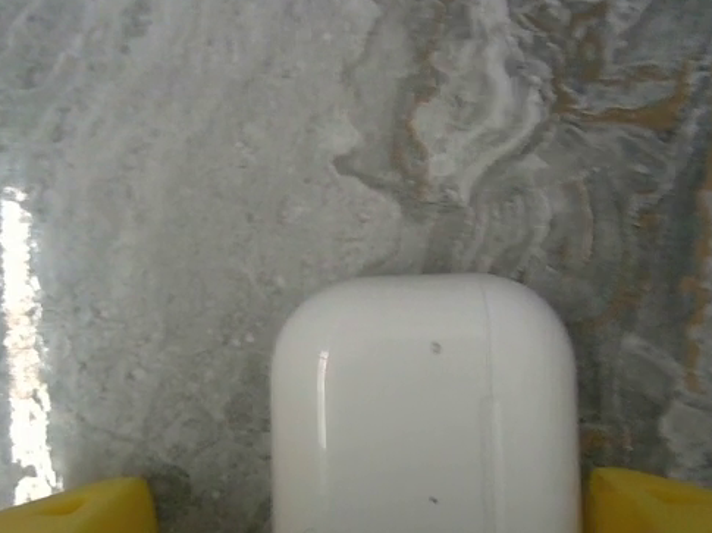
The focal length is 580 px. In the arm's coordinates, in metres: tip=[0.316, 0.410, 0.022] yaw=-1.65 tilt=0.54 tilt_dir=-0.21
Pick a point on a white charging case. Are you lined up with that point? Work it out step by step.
White charging case: pixel (424, 452)
Going straight down, the gripper lands at: (367, 500)
Gap right in the picture ≈ 0.006 m
Gap up in the picture ≈ 0.012 m
Picture right, in the arm's axes = (cos(yaw), sin(yaw)) = (cos(-1.65), sin(-1.65)) = (-0.079, -0.997)
Picture up, in the arm's axes = (-sin(yaw), cos(yaw)) = (0.997, -0.079)
Move = gap right × picture right + gap up × picture up = 0.006 × (-0.079, -0.997) + 0.012 × (0.997, -0.079) = (0.011, -0.007) m
Goal = tip + move = (0.316, 0.410) + (0.011, -0.007) = (0.327, 0.403) m
Length of the move = √(0.011² + (-0.007)²) = 0.013 m
Lined up (within 0.02 m)? 0.013 < 0.02, so yes
